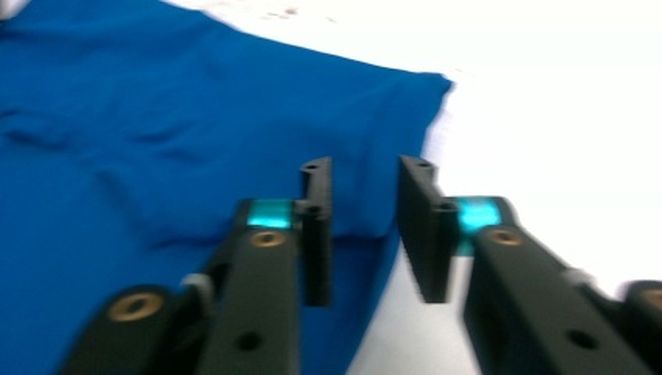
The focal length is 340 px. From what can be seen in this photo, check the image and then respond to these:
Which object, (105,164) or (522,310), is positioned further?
(105,164)

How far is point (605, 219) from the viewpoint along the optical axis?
0.455 ft

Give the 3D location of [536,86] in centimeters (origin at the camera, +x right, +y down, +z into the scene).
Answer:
(11.2, -5.4, 18.3)

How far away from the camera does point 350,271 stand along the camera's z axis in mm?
127

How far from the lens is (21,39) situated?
0.744 feet

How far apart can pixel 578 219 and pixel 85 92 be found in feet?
0.88

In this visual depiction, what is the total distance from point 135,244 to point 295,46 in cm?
13.8

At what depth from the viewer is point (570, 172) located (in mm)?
152

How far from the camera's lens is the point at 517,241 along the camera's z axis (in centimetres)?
6.9

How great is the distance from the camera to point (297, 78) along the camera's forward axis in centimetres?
18.9

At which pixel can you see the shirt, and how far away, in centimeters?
(141, 141), 17.9 centimeters

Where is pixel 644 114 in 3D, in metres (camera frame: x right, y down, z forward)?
(0.155, -0.036, 0.166)

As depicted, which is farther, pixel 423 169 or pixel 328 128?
pixel 328 128

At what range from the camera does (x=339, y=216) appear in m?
0.14

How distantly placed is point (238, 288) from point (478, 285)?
47mm

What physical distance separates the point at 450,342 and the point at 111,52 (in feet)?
0.82

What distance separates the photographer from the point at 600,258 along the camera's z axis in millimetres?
130

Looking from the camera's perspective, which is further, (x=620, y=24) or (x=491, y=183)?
(x=620, y=24)
